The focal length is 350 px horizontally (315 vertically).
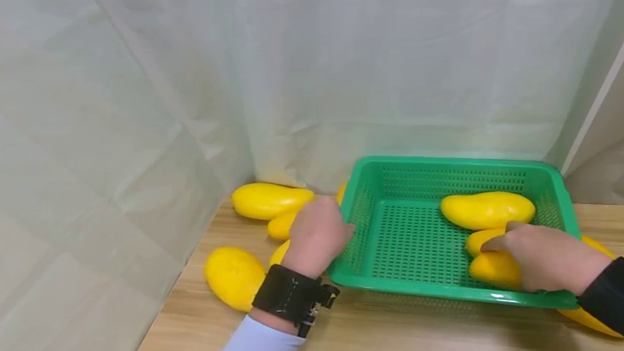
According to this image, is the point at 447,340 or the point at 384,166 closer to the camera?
the point at 447,340

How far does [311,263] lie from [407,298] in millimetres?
215

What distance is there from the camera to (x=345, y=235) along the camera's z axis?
462mm

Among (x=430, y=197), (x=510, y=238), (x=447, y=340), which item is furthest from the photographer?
(x=430, y=197)

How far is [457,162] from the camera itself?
0.573 m

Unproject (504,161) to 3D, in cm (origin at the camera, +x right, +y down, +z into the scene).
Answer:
(33.0, -2.5, 55.9)

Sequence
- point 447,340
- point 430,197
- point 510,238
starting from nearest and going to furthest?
point 510,238 < point 447,340 < point 430,197

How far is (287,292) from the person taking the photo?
39.7cm

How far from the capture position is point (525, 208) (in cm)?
54.2

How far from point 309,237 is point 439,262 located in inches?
10.23

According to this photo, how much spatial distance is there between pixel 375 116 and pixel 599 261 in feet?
1.166

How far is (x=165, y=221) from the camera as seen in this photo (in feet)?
2.124

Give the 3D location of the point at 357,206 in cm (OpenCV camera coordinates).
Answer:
(7.9, 6.0, 61.1)

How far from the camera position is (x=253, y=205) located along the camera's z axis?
70.1cm

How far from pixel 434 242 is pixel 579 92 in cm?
34.4

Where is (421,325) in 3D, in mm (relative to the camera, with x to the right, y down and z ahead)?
(161, 247, 511)

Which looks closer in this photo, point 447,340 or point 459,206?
point 447,340

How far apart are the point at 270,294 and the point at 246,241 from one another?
11.69 inches

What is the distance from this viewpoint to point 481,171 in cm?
58.0

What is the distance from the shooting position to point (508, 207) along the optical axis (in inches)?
21.32

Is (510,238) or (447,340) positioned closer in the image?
(510,238)

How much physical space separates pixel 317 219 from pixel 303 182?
26.1 cm

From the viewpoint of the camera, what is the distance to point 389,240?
2.018 feet
